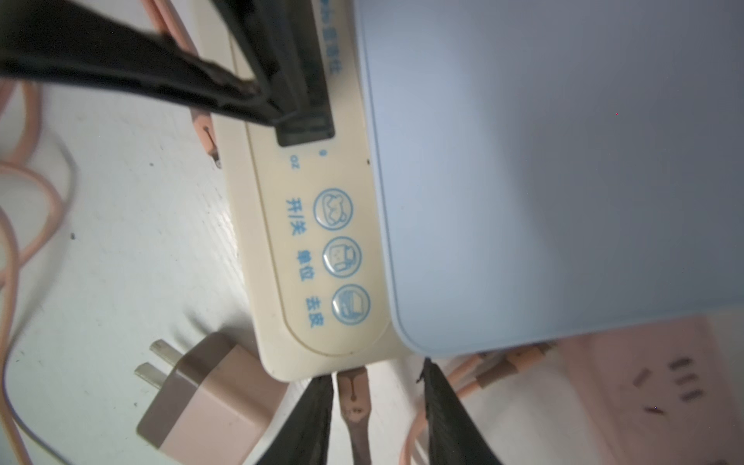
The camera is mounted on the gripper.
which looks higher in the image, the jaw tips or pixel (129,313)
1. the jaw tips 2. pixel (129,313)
2

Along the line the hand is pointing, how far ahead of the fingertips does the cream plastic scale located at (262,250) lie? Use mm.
7 mm.

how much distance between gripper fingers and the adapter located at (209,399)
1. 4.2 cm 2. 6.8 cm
2

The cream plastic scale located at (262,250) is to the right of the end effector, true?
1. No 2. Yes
1

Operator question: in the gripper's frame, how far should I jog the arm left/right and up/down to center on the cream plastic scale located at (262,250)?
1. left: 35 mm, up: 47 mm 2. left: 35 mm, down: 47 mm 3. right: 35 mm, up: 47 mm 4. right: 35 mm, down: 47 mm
1

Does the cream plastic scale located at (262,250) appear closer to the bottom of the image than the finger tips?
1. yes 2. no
2

